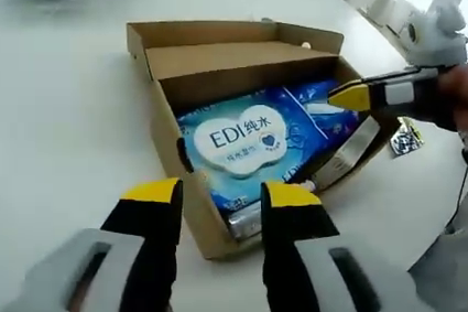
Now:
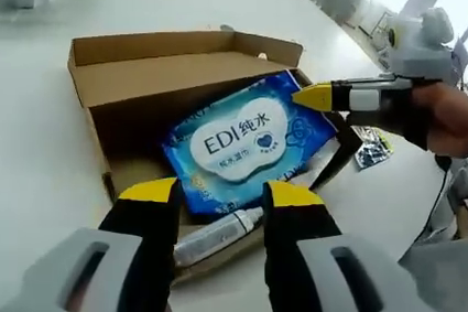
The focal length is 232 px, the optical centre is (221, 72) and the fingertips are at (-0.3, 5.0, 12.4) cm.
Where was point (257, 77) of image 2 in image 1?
[304, 61]
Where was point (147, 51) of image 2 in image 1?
[202, 37]
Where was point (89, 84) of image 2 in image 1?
[157, 60]
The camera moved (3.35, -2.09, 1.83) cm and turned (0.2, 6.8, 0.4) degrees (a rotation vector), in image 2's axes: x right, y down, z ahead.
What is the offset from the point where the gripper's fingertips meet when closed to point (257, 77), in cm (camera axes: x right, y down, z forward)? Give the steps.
In image 1: (304, 61)
Lens distortion: too large to triangulate
Depth: about 28.7 cm
Right of the camera = (x - centre x) * depth / focal length = (257 - 221) * 28.7 / 232 = 4.5 cm
Down from the camera = (y - centre y) * depth / focal length = (77 - 72) * 28.7 / 232 = 0.6 cm
From the fingertips = (right, down, depth) - fingertips = (4.5, 0.6, 28.7) - (-0.3, 5.0, 12.4) = (4.8, -4.4, 16.3) cm
Would the fingertips close on that exact spot? no
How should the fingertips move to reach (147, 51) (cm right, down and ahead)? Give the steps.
In image 1: (202, 37)
Lens distortion: too large to triangulate
Depth: about 34.5 cm
Right of the camera: about -11.5 cm
Down from the camera: about -3.2 cm
From the fingertips = (right, down, depth) - fingertips = (-11.5, -3.2, 34.5) - (-0.3, 5.0, 12.4) = (-11.2, -8.2, 22.1) cm
Would the fingertips close on that exact spot? no
